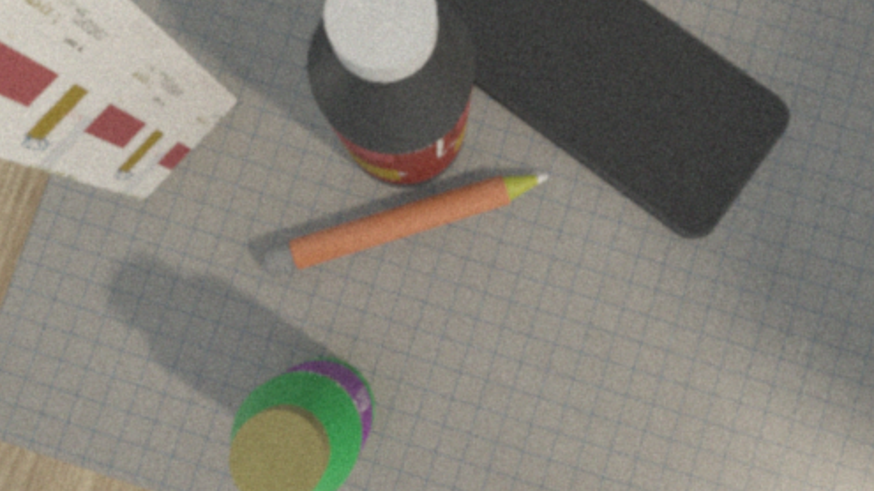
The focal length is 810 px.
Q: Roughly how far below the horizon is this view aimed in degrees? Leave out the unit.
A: 87
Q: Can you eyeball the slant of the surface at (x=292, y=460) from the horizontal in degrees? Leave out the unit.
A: 0
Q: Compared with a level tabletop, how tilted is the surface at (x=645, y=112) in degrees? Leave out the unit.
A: 0
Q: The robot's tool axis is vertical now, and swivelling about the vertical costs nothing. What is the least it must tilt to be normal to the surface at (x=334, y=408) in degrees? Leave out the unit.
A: 64
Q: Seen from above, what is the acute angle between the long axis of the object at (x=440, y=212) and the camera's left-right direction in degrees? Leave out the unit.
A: 17
